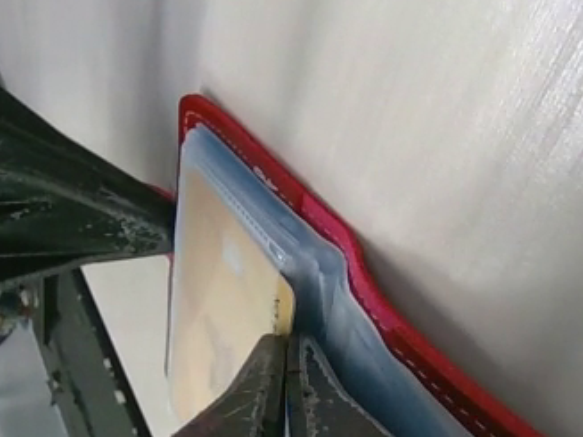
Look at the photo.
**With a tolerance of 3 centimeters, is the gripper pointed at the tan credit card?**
yes

